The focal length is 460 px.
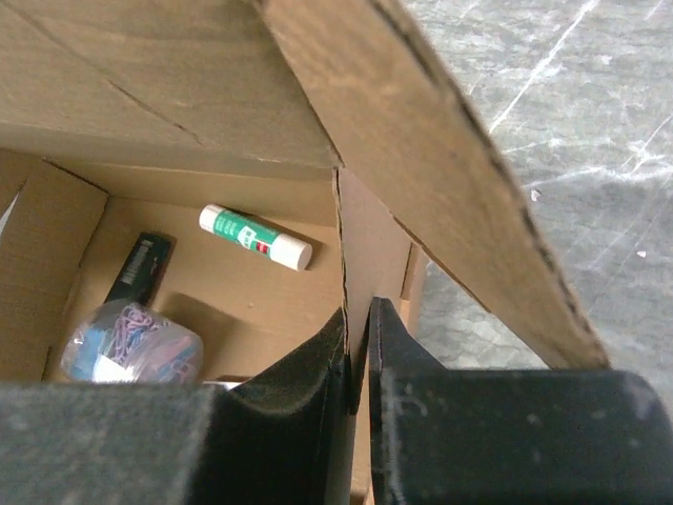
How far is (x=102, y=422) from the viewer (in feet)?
0.110

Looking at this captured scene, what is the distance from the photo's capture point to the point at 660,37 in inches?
12.18

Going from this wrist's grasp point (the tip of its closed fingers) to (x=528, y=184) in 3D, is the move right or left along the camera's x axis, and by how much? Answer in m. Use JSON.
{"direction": "right", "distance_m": 0.121}

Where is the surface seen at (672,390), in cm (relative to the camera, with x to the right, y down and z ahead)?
(19.6, 8.1, 24.5)

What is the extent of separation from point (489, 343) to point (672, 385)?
0.107 meters

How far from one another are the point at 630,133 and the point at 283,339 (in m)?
0.277

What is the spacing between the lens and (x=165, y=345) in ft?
0.978

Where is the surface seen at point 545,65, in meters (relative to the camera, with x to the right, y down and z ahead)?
(0.156, -0.140, 0.324)

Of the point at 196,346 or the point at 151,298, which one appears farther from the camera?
the point at 151,298

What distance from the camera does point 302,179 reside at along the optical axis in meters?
0.261

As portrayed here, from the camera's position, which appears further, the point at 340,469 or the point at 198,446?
the point at 340,469

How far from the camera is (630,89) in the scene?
0.303 metres

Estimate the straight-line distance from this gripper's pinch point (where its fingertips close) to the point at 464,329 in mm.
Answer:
155

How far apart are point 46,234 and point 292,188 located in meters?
0.180

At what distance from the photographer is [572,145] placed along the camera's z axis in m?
0.302

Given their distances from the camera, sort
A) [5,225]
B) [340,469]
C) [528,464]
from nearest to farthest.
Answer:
[528,464] → [340,469] → [5,225]

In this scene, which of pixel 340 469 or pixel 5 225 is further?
pixel 5 225

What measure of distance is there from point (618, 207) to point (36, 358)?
409mm

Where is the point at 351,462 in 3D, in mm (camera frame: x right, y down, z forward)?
(4, 50, 109)

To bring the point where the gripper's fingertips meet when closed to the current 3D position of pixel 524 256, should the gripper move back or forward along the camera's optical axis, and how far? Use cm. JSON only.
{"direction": "back", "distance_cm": 8.9}

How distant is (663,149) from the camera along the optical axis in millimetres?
286

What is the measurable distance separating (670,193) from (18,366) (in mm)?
447

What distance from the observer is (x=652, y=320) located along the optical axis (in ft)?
0.847

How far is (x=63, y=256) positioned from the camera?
34.5 cm

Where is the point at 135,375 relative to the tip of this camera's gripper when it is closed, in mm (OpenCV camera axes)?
(-132, 56, 142)

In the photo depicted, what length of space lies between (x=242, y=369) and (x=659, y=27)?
388 mm

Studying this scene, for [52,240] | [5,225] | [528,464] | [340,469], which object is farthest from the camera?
[52,240]
